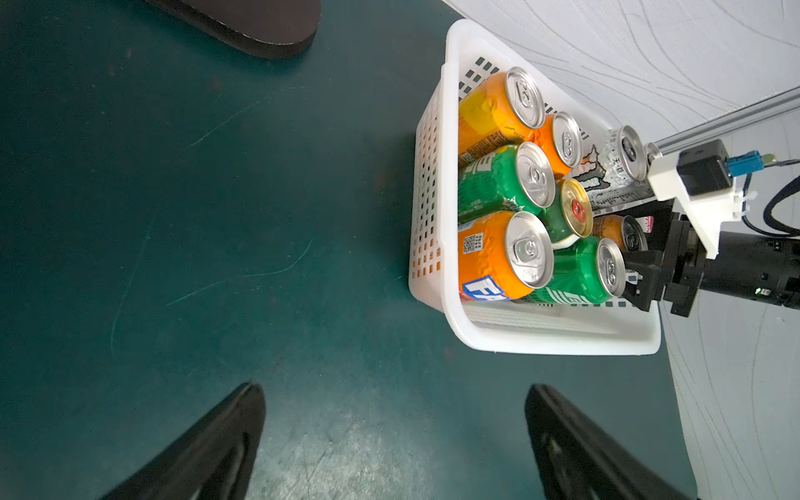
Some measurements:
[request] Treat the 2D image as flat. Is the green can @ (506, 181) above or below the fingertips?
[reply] above
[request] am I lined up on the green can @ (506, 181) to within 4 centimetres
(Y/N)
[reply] N
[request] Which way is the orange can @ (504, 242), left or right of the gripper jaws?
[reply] right
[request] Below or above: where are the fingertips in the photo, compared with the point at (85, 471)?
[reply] above
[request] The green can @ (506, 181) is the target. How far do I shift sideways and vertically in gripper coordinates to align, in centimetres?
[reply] right 8.8 centimetres / up 2.8 centimetres
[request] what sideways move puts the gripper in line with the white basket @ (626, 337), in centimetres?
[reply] right 25.9 centimetres
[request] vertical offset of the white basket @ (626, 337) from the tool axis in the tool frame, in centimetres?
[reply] down 14.3 centimetres
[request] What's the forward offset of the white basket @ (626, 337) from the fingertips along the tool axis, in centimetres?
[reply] around 17.2 centimetres
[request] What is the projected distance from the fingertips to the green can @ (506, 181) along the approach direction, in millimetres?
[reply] around 155 millimetres
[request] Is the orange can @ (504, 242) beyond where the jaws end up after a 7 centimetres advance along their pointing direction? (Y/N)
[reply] Y
